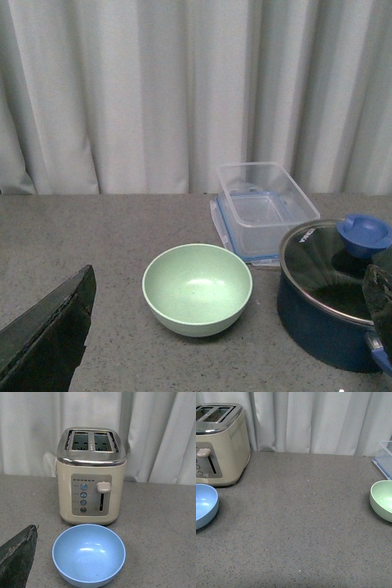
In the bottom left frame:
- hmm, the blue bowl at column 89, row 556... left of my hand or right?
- left
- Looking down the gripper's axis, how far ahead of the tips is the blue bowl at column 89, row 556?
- 8.7in
